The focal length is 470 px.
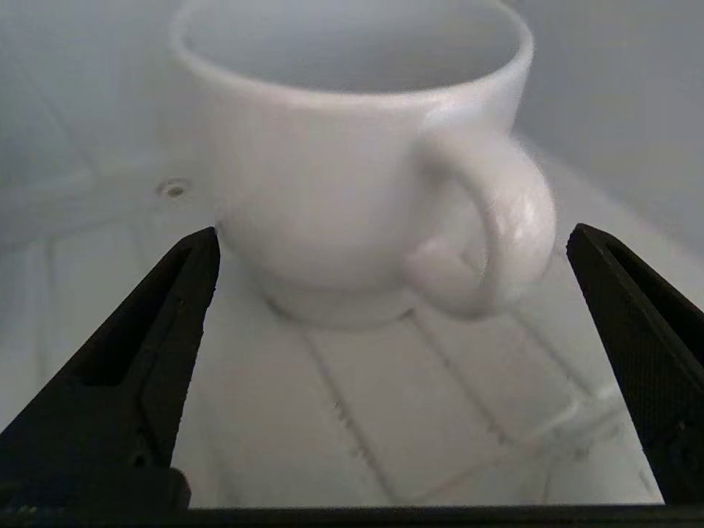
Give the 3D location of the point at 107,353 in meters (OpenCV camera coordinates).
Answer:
(-0.039, 0.014, 0.078)

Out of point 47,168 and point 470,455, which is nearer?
point 470,455

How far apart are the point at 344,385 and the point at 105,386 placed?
0.240 feet

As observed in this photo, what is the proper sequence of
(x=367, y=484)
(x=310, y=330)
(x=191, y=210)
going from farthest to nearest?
1. (x=191, y=210)
2. (x=310, y=330)
3. (x=367, y=484)

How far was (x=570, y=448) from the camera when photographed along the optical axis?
4.93 inches

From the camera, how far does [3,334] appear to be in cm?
15.0

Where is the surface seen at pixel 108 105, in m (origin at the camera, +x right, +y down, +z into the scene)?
(-0.091, -0.060, 0.181)

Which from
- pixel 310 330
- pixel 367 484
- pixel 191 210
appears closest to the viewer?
pixel 367 484

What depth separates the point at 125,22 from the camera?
165 mm

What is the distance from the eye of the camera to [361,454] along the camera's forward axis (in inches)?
4.87

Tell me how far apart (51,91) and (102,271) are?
0.067 metres

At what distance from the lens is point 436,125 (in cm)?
10.1

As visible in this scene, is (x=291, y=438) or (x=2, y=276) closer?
(x=291, y=438)

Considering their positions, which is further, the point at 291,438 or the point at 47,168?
the point at 47,168

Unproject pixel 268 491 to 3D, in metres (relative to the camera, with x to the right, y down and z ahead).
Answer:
(-0.020, 0.056, 0.118)

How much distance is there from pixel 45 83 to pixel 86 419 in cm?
15.0

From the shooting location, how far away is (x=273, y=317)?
0.154 meters

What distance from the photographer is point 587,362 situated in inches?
5.62

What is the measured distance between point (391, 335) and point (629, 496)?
0.074m

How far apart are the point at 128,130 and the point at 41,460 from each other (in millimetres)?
158

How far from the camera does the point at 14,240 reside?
180 mm

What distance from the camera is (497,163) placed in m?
0.092

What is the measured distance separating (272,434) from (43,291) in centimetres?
9.7
